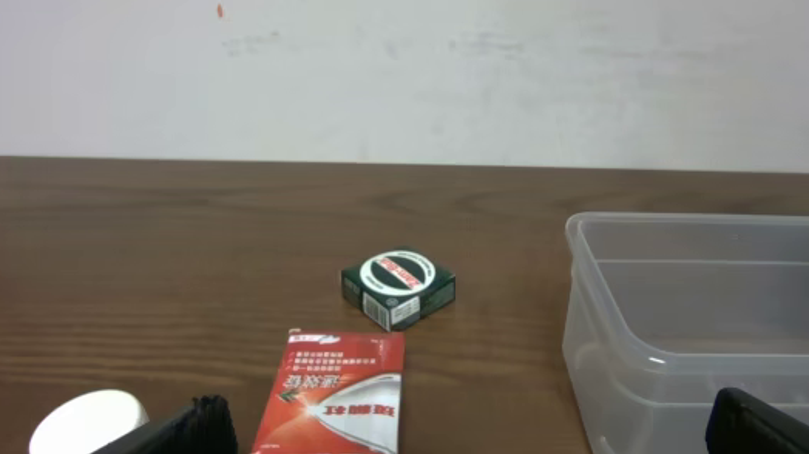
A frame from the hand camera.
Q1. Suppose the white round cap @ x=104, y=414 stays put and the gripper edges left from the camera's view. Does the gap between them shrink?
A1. Yes

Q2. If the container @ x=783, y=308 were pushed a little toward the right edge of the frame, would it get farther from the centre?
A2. Yes

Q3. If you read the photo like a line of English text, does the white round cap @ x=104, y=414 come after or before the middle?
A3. Before

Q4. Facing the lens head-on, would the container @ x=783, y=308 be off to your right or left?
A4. Left

